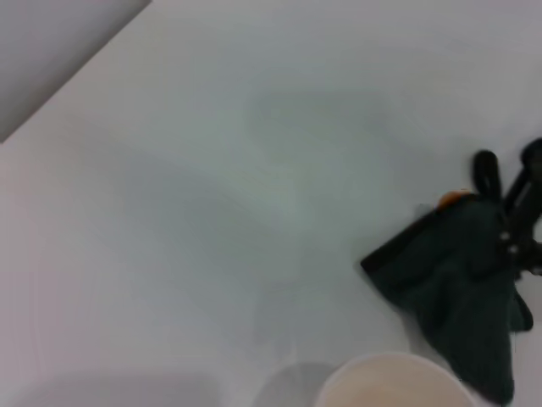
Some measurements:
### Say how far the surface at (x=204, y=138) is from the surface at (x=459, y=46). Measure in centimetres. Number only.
22.9

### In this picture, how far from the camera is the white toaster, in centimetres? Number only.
White toaster not visible

